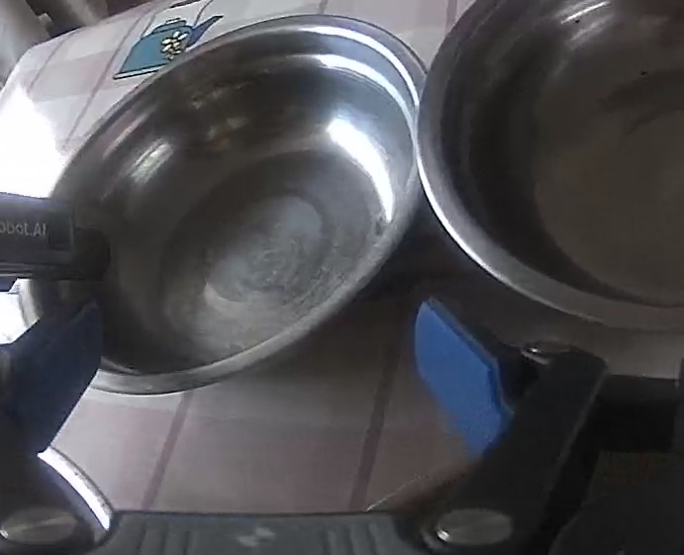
Find out if the spot at (654, 117) is farther than 40 centimetres from the camera
=> no
I want to know how far the spot at (513, 447) is from the camera. I need it in centimetres. Roughly is fine. Don't use digits.
=> seven centimetres
How far is the spot at (568, 267) from where the picture was taken? I need it in centimetres. Roughly is fine. Don't use digits.
=> twenty-two centimetres
Let me know the depth of the spot at (17, 448). I need it in centimetres. Roughly is fine. Don't use digits.
=> seven centimetres
Find the distance between the spot at (120, 83) and the camera. I need it in centimetres. Roughly is fine. Don't use digits.
=> forty-one centimetres
Looking at this photo, is the spot at (530, 469) or the spot at (603, 37) farther from where the picture was taken?
=> the spot at (603, 37)
